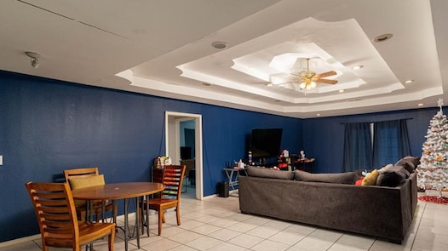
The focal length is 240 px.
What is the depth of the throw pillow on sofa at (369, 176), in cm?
332.6
